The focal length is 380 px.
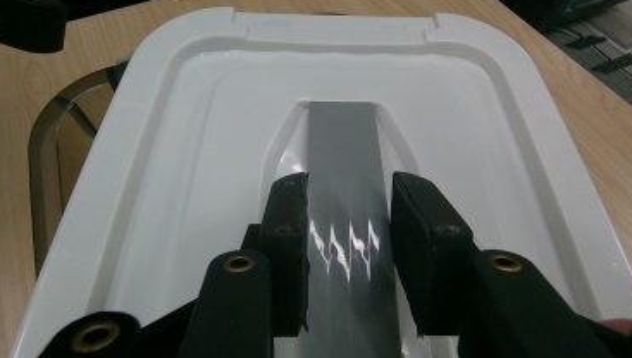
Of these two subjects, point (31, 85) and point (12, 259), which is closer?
point (12, 259)

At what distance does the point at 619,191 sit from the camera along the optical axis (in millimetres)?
291

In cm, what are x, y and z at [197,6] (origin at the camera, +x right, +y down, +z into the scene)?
(-12.6, -18.3, 39.7)

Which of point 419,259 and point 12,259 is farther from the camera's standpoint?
point 12,259

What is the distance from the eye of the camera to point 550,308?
5.8cm

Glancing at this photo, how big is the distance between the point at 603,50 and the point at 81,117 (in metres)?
1.76

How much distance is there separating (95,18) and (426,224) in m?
0.43

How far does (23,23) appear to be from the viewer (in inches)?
5.71

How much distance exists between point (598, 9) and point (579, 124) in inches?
59.28

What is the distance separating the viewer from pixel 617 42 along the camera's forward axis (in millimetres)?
1414

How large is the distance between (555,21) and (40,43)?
160.0 cm

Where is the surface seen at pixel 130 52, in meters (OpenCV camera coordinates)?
(-0.176, -0.120, 0.356)

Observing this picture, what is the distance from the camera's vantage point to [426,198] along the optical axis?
8.7 centimetres

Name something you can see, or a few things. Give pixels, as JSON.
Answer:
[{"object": "grey handle strip", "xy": [343, 148]}, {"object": "white lid", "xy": [169, 148]}]

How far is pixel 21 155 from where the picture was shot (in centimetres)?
29.3

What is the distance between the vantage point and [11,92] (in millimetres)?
326

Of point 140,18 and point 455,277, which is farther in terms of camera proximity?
point 140,18

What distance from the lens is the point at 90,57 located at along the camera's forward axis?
0.35m
